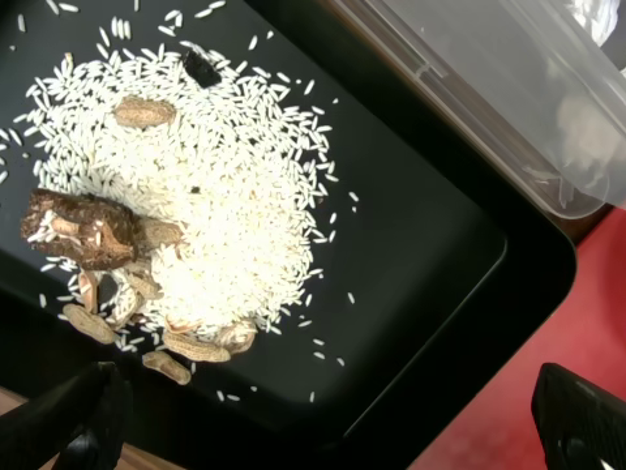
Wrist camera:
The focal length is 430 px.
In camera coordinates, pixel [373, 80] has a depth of 17.3cm.
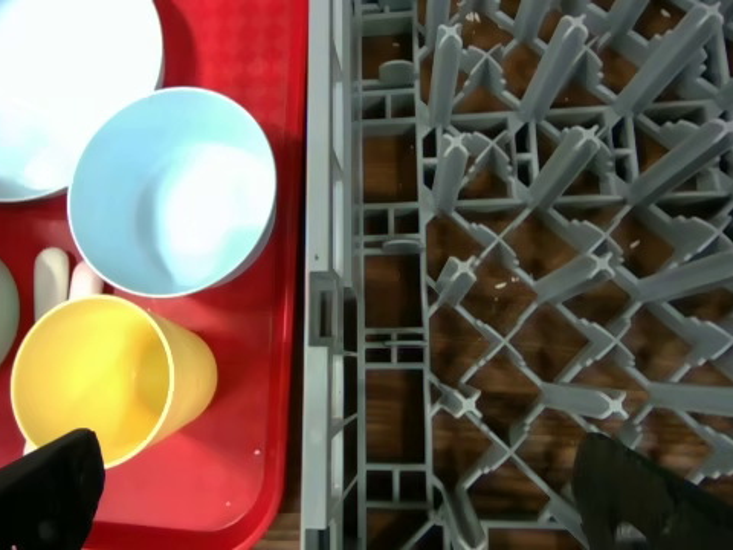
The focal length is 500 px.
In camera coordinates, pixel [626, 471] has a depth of 8.1cm.
